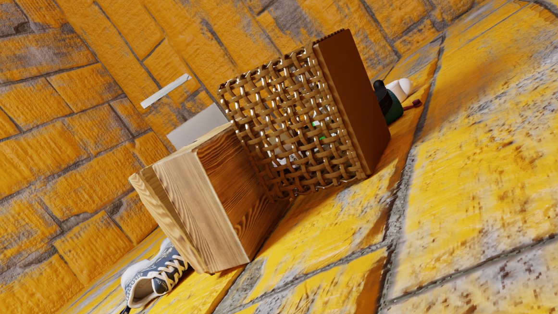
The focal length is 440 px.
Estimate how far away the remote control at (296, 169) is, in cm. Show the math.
Opposite edges: (277, 172), (315, 173)
Actual span across the line of sight ~ 9.3 cm
Span in the image = sqrt((315 - 277)**2 + (173 - 172)**2) = 38 px
Distance = focal length * actual span / span in the image = 440 * 9.3 / 38 = 107.7 cm
